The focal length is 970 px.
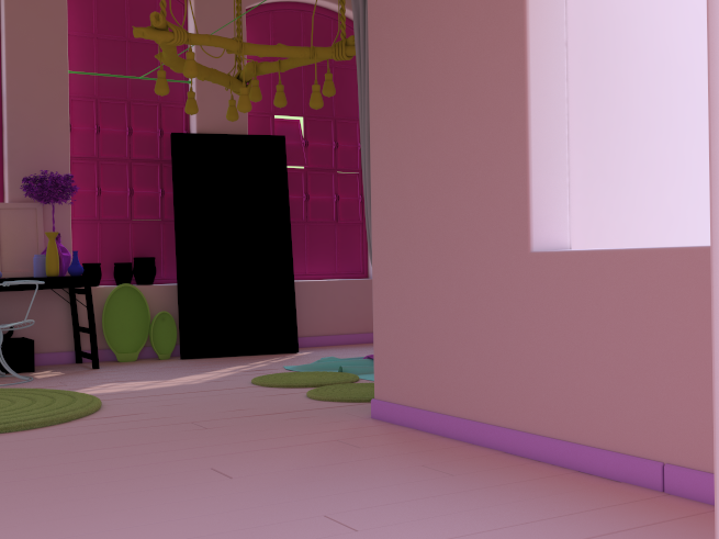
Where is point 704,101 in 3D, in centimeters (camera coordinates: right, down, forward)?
(179, -87, 498)

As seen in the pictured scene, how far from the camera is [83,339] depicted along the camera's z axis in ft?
30.3

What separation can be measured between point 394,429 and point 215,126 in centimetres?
548

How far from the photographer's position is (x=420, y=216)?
509 cm

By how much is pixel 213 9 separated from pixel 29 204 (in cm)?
269

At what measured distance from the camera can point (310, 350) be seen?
995 centimetres

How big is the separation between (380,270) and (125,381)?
120 inches

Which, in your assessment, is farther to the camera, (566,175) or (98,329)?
(98,329)

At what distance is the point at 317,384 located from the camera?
23.0 ft

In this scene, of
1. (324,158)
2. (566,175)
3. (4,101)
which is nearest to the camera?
(566,175)

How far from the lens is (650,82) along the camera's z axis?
189 inches

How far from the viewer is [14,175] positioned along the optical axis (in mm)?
8930

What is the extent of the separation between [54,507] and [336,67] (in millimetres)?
7810

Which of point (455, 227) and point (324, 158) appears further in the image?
point (324, 158)

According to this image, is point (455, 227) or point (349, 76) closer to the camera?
point (455, 227)

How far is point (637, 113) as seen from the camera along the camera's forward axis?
4.75 meters

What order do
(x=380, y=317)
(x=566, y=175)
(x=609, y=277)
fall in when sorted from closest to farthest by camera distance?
(x=609, y=277)
(x=566, y=175)
(x=380, y=317)

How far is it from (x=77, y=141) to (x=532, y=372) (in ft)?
20.9

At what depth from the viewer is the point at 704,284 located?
11.4 feet

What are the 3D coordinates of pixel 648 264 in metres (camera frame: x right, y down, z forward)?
(1.11, -0.02, 3.70)

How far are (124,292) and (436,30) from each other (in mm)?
5275

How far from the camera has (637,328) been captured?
12.3ft

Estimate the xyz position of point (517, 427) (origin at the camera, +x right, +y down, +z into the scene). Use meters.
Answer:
(0.72, 0.72, 4.42)
